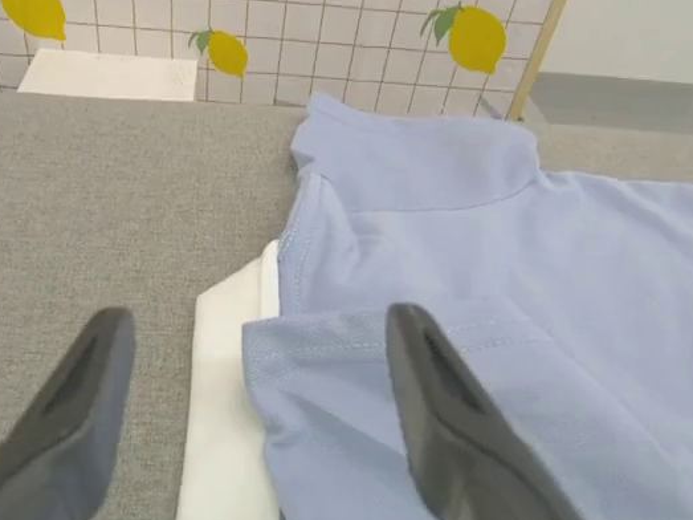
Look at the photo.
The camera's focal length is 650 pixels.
Input: depth from camera for point [357, 289]
[a] 14.4 centimeters [b] 27.3 centimeters [c] 51.7 centimeters [d] 7.6 centimeters
Output: b
Input: Looking at this photo, what's the depth of point [692, 82]?
[a] 77.6 centimeters [b] 122.6 centimeters [c] 49.1 centimeters [d] 31.1 centimeters
Output: b
Input: In this picture, how far from the camera is point [558, 329]?
[a] 57.4 centimeters [b] 14.4 centimeters [c] 114.5 centimeters [d] 28.8 centimeters
Output: d
Input: For this image, determine the depth of point [456, 390].
[a] 4.4 centimeters [b] 3.0 centimeters [c] 9.4 centimeters [d] 6.5 centimeters
Output: c
Input: Camera-to-point [41, 61] range?
[a] 55.2 centimeters [b] 82.0 centimeters
Output: b
Input: Could you work out the distance between point [41, 61] and point [357, 289]?
[a] 119.7 centimeters [b] 45.7 centimeters [c] 73.9 centimeters
Output: c
Input: Depth-wise, point [545, 129] or point [378, 397]: which comes first?
[a] point [545, 129] [b] point [378, 397]
Output: b
Input: how far apart point [456, 390] and point [558, 329]
[a] 20.6 centimeters [b] 13.1 centimeters
Output: a
